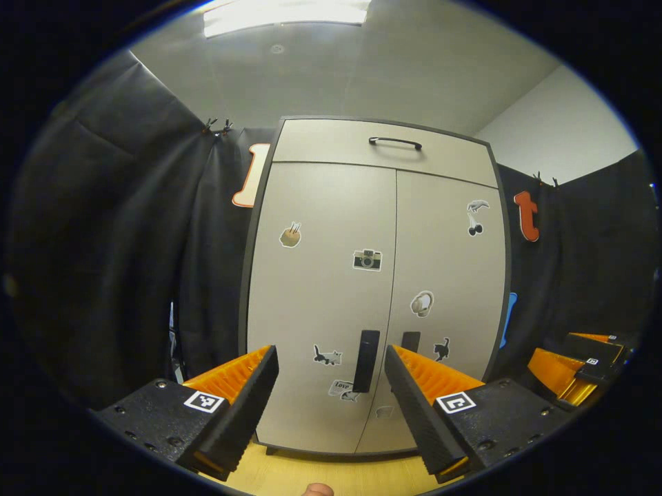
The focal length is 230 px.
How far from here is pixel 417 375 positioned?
99 millimetres

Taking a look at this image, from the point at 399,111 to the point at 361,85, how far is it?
0.452 meters

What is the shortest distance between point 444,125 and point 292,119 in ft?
6.243

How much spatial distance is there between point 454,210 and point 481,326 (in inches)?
10.35

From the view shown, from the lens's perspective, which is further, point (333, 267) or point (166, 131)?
point (166, 131)

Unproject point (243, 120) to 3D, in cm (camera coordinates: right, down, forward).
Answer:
(-90.5, -150.8, 179.6)

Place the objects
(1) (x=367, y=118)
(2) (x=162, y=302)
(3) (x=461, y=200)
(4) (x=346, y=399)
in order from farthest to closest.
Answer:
(2) (x=162, y=302) → (1) (x=367, y=118) → (3) (x=461, y=200) → (4) (x=346, y=399)

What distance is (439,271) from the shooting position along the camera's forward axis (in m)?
0.352

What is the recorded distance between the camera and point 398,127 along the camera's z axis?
420mm

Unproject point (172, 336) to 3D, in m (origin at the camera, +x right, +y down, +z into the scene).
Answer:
(-0.576, 0.361, 0.582)

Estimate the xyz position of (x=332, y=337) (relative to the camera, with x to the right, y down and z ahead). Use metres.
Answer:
(0.002, 0.171, 0.344)

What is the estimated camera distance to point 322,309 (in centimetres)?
35.3

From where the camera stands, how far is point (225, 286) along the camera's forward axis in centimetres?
72.4

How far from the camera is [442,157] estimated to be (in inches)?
15.68

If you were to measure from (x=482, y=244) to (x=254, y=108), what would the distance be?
88.56 inches

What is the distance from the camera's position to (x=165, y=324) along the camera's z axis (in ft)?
1.789

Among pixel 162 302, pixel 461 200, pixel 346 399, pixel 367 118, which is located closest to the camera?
pixel 346 399

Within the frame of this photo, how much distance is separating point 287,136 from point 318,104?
1676mm

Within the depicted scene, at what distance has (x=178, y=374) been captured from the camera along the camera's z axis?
58.9cm

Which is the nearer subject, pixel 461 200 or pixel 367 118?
pixel 461 200

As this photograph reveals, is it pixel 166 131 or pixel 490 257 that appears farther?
pixel 166 131

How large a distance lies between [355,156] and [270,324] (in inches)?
15.53

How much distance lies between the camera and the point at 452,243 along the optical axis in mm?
360
